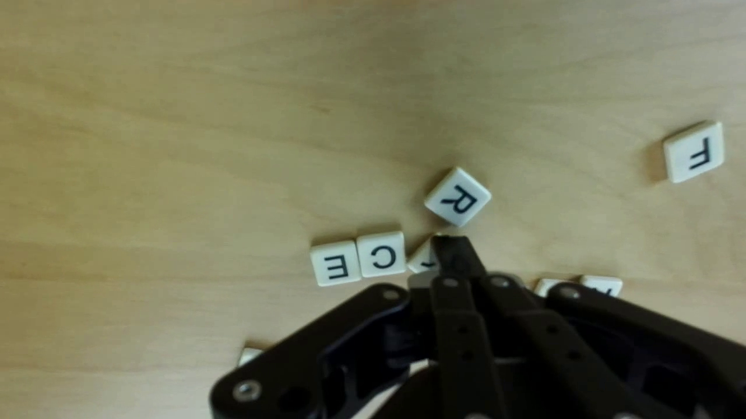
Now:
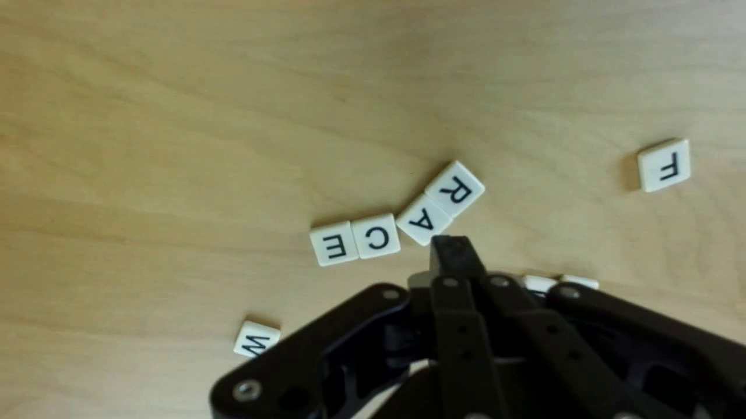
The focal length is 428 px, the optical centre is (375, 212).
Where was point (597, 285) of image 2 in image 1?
[619, 283]
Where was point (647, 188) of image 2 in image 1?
[674, 179]
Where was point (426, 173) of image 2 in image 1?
[425, 184]
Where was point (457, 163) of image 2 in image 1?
[458, 170]
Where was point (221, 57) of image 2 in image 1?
[181, 74]
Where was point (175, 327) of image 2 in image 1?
[171, 360]
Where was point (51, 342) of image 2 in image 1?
[45, 383]
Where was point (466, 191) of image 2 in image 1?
[470, 199]
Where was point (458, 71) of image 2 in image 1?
[454, 67]
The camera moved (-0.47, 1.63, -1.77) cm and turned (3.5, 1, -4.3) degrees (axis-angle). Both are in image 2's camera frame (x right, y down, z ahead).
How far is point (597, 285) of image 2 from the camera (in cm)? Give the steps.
In image 1: (619, 283)
Lens distortion: small
Corrected for the turn = (619, 283) rotated by (-3.5, -1, 4.3) degrees = (605, 327)
Disparity in y = 327 - 285 = 42 px
Pixels from centre = 327 - 212 = 115 px
Depth = (focal length · move down - pixels from centre · move ahead) / disparity = (428 · 1.63 - 115 · (-1.77)) / 42 = (697.64 - (-203.55)) / 42 = 901.19 / 42 = 21.5 cm
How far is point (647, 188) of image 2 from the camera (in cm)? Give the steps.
In image 1: (674, 179)
Lens distortion: small
Corrected for the turn = (674, 179) rotated by (-3.5, -1, 4.3) degrees = (663, 227)
Disparity in y = 227 - 188 = 39 px
Pixels from centre = 227 - 212 = 15 px
Depth = (focal length · move down - pixels from centre · move ahead) / disparity = (428 · 1.63 - 15 · (-1.77)) / 39 = (697.64 - (-26.55)) / 39 = 724.19 / 39 = 18.6 cm
